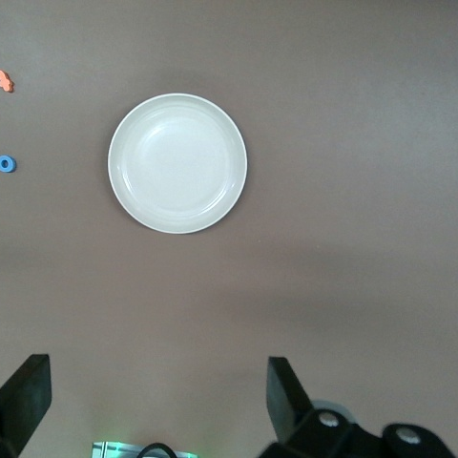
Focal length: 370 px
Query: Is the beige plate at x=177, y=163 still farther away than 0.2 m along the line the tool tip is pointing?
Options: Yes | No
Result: Yes
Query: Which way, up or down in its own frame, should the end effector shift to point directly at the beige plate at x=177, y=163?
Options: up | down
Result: up
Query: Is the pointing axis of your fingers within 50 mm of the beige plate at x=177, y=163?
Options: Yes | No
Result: No
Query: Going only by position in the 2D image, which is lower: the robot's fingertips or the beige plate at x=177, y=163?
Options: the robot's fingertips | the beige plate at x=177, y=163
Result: the robot's fingertips
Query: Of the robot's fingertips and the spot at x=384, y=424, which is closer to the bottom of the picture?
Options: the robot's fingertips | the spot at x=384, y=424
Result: the spot at x=384, y=424
